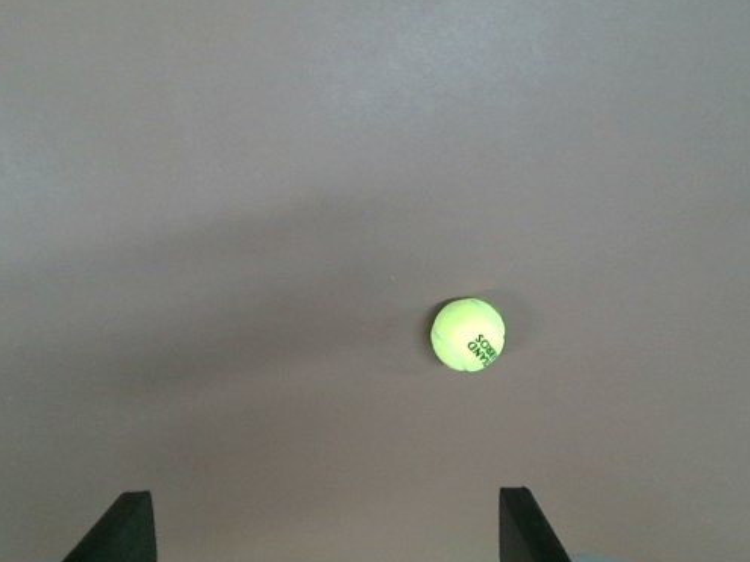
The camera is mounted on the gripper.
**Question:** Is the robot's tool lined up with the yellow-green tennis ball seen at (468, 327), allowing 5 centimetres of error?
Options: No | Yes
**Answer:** No

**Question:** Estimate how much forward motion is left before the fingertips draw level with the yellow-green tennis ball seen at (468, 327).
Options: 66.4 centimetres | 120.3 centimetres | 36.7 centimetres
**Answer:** 36.7 centimetres

